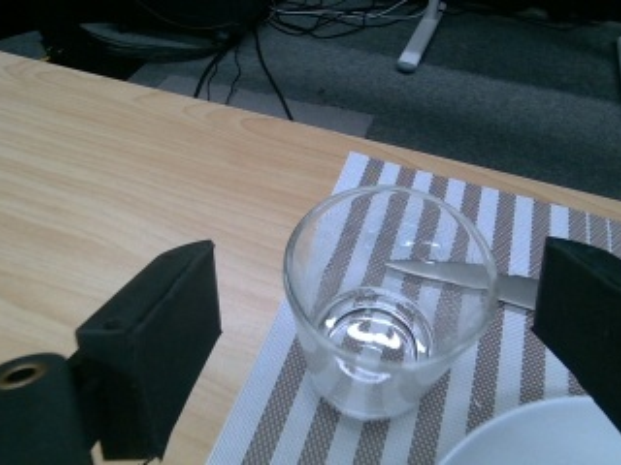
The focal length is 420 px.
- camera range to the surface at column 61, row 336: 22.3 cm
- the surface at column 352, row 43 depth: 159.5 cm
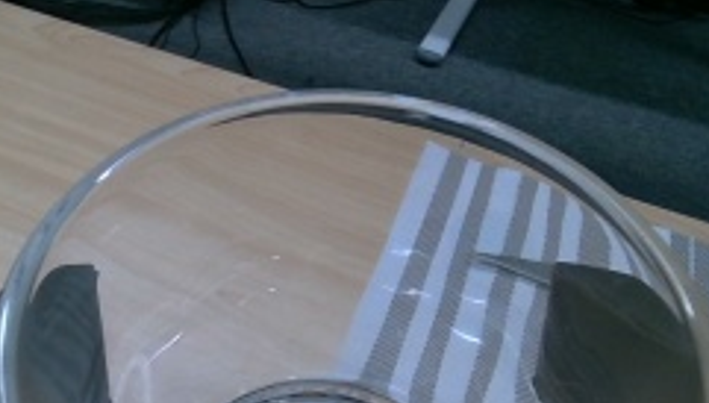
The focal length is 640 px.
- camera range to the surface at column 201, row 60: 157.7 cm
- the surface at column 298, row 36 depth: 170.8 cm
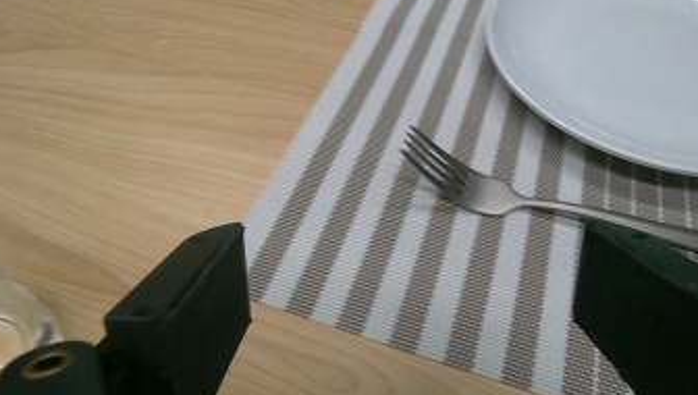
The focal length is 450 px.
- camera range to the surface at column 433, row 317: 18.5 cm
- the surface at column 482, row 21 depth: 31.1 cm
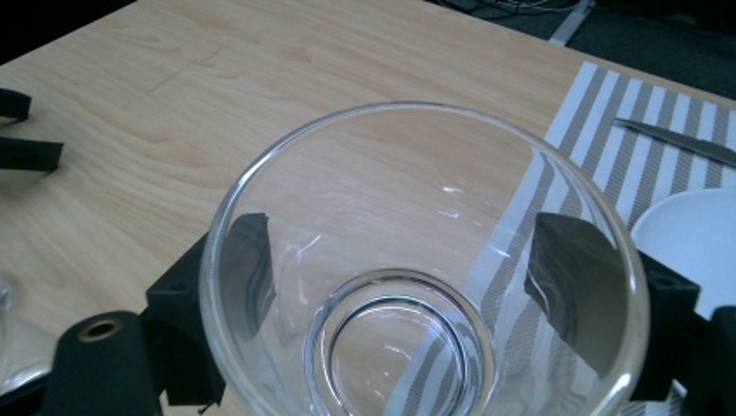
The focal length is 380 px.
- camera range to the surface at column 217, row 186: 29.8 cm
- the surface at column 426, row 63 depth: 39.8 cm
